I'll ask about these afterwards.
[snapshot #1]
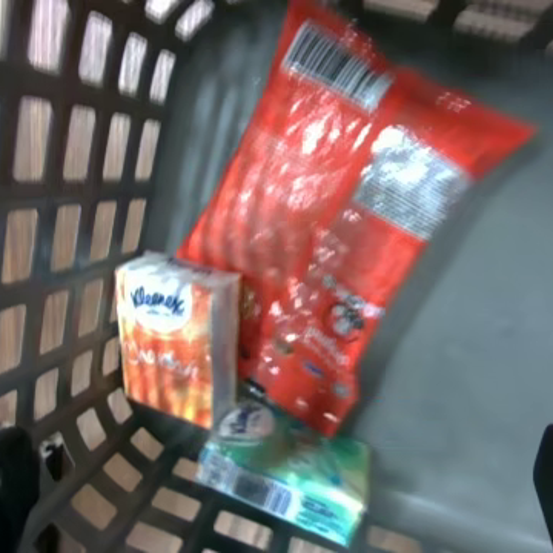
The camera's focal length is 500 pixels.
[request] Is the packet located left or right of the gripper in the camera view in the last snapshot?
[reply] Left.
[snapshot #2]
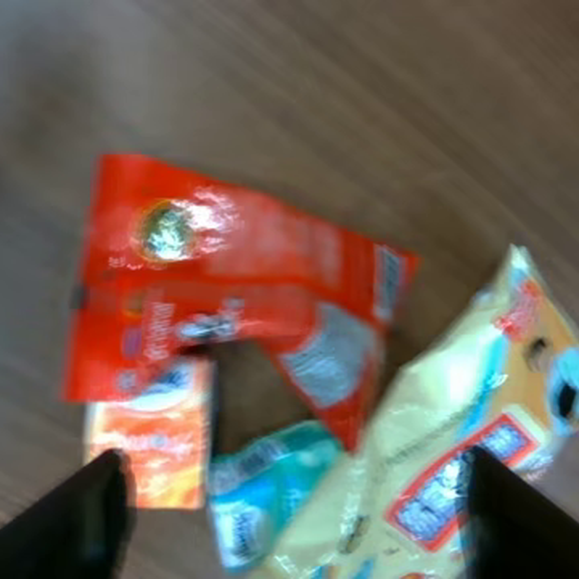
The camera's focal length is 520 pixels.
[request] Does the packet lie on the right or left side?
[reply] Left.
